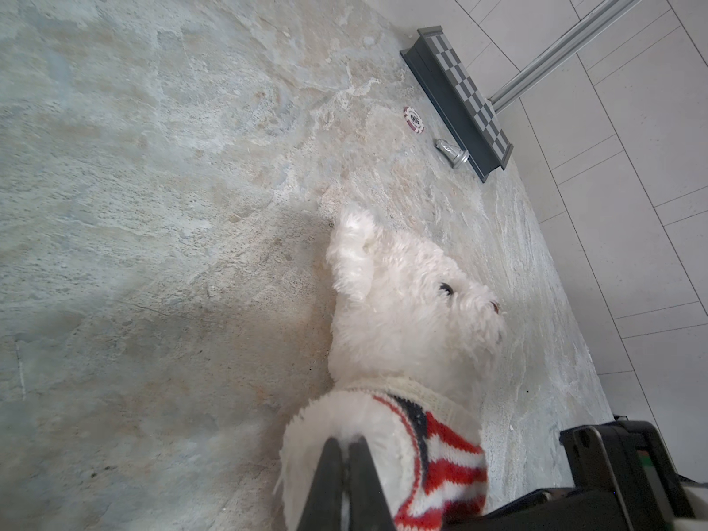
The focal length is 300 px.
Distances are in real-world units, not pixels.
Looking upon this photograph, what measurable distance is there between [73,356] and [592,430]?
249 mm

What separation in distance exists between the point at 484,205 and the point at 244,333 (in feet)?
1.503

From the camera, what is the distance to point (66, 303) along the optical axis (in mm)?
138

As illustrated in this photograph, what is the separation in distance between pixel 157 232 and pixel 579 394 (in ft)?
2.074

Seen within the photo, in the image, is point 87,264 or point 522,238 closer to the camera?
point 87,264

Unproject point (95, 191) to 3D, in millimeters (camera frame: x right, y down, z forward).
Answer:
(-144, -38, 163)

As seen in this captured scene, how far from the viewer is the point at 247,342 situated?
0.185 meters

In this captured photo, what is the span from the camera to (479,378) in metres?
0.166

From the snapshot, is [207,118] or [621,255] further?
[621,255]

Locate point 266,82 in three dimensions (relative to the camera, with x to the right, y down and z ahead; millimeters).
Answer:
(-81, -157, 281)

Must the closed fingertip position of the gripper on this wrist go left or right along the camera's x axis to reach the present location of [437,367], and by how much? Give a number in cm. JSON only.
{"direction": "right", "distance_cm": 4.9}

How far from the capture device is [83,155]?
0.543 ft

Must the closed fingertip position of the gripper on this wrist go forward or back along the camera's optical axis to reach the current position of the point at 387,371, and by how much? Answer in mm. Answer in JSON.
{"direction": "forward", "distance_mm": 68}

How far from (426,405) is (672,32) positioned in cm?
84.0

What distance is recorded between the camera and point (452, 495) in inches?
5.25

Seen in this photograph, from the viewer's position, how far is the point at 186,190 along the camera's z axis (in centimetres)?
19.6

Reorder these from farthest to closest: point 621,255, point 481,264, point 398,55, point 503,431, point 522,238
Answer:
1. point 621,255
2. point 522,238
3. point 398,55
4. point 481,264
5. point 503,431

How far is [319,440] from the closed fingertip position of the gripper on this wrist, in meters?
0.009

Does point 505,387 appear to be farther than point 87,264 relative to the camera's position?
Yes

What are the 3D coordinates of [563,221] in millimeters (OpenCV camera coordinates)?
(476, -92, 697)

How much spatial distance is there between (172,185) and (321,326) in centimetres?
13.4

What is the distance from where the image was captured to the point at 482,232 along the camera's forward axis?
47.3cm

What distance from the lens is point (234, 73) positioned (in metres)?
0.260

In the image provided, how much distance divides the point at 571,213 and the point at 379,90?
1.765ft

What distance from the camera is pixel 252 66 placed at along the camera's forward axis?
0.908ft

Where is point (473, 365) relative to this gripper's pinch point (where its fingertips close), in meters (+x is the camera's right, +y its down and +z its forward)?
(0.069, -0.004, 0.072)

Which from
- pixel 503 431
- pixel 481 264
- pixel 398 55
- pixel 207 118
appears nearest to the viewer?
pixel 207 118
